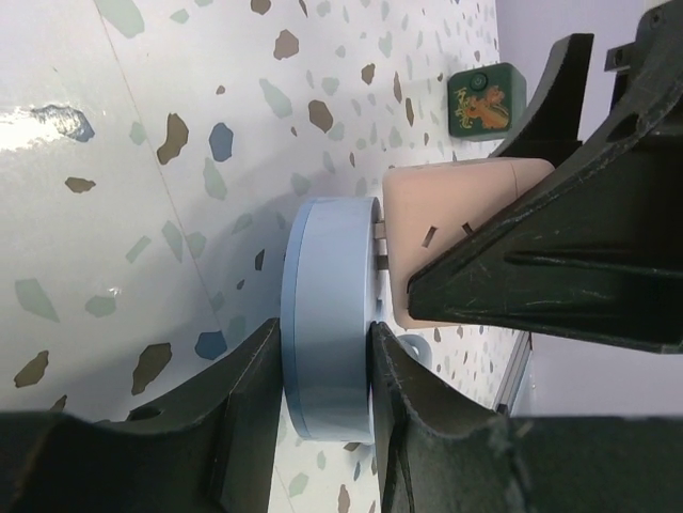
range to pixel (x=594, y=300) (cm) = 12.3
closest between pixel (x=360, y=57) and pixel (x=260, y=117) = pixel (x=260, y=117)
pixel (x=72, y=283) z-depth (cm) = 12.3
true distance pixel (x=123, y=253) to pixel (x=26, y=467) (cm) = 11.5
pixel (x=26, y=467) or pixel (x=171, y=210) farther away = pixel (x=171, y=210)
lens-to-pixel (x=123, y=253) distance (cm) = 13.6
d(pixel (x=594, y=300), pixel (x=72, y=283)) (cm) = 15.6
